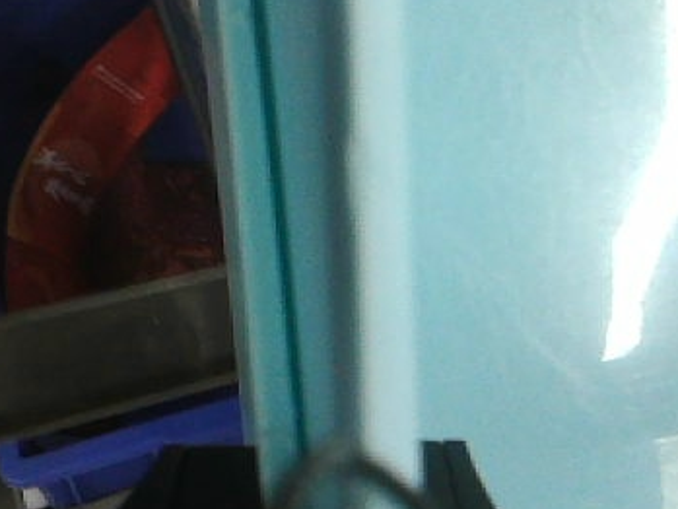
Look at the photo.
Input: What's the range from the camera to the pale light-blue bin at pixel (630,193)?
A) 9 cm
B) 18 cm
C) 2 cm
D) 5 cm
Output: B
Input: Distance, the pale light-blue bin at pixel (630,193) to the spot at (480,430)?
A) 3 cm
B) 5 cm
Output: B
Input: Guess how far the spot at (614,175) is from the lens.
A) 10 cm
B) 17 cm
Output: B
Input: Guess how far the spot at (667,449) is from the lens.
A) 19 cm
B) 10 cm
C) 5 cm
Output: A
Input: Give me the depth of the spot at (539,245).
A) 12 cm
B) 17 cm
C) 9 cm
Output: B
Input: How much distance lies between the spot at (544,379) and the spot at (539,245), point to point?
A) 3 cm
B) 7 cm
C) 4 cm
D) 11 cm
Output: A
